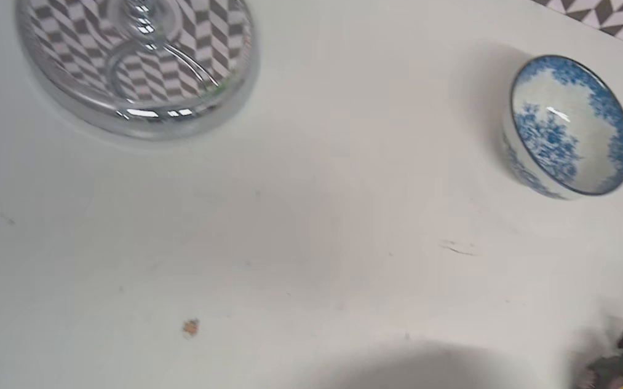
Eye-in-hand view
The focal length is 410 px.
1. The spot at (x=596, y=353) closer than the spot at (x=361, y=383)?
A. No B. Yes
A. No
2. How far does the camera sit from the spot at (x=595, y=351)?
A. 7.8 in B. 12.6 in C. 4.8 in D. 20.4 in
B. 12.6 in
3. how far away is the spot at (x=31, y=191) from the camera in this shot
A. 5.4 in B. 7.8 in C. 3.7 in D. 11.3 in
D. 11.3 in
4. is the spot at (x=354, y=352) closer than 5 in to the camera
A. Yes B. No
B. No
5. What's the depth of the spot at (x=454, y=380) in this frame?
A. 7.6 in B. 11.3 in C. 5.1 in
B. 11.3 in
6. Tell me if the spot at (x=88, y=62) is nearer to the camera than 8 in.
A. Yes B. No
B. No
